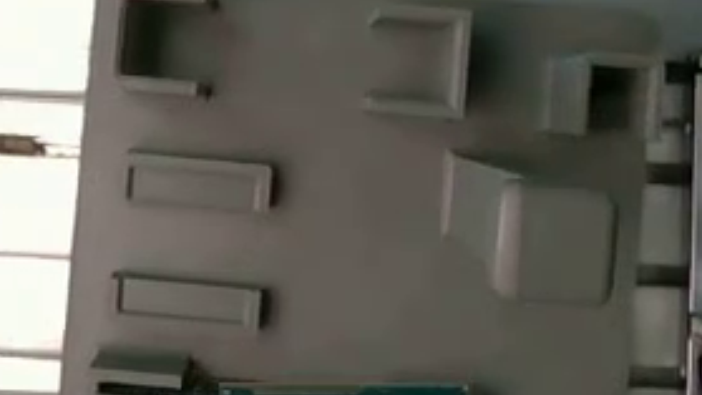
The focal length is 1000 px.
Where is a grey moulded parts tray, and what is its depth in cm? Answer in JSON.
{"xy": [343, 184], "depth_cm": 38.5}
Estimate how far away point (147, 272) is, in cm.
38.4
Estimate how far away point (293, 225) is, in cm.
38.4
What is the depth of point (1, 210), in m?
0.396
